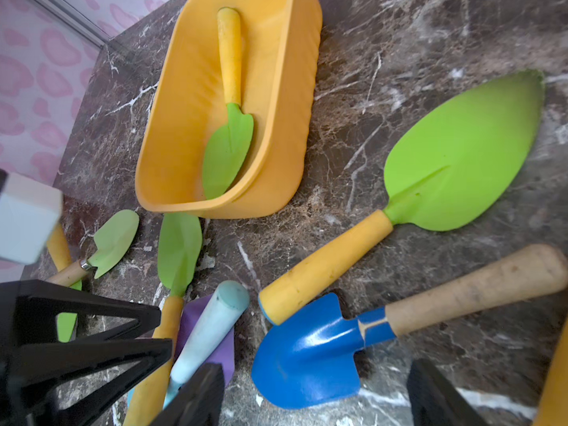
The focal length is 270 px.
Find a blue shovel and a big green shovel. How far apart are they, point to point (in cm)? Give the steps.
Blue shovel: pixel (308, 354), depth ≈ 18.7 cm
Big green shovel: pixel (465, 151), depth ≈ 16.9 cm
Gap across the image ≈ 16.2 cm
Depth gap = 18.7 - 16.9 = 1.8 cm
Straight-line distance = √(gap across the image² + depth gap²) = √(16.2² + 1.8²) = 16.3 cm
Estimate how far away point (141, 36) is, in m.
0.525
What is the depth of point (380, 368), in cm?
17.1
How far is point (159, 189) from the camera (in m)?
0.258
